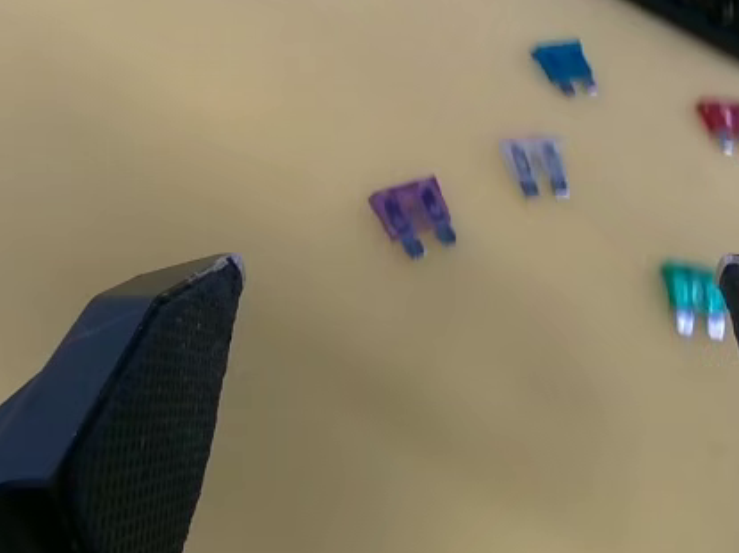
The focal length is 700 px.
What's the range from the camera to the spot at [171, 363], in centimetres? 7.8 centimetres.
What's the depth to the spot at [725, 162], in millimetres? 221 millimetres.
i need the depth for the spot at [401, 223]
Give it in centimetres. 17.3 centimetres.
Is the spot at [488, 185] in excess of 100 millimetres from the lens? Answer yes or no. Yes.
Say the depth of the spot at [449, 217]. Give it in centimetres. 18.0 centimetres.
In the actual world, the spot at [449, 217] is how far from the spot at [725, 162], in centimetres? 10.6 centimetres.
